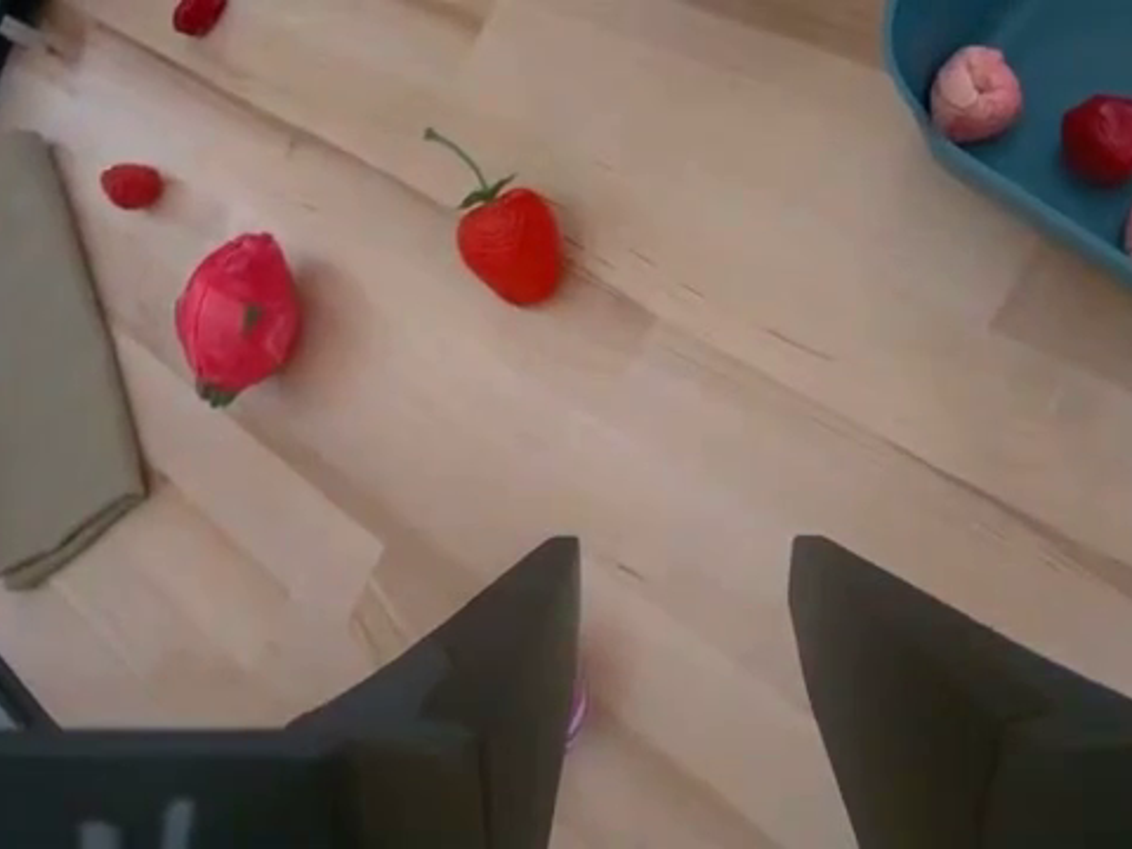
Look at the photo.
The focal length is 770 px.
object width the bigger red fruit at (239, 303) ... 50 millimetres
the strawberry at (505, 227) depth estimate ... 278 millimetres
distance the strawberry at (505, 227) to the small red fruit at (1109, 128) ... 191 millimetres
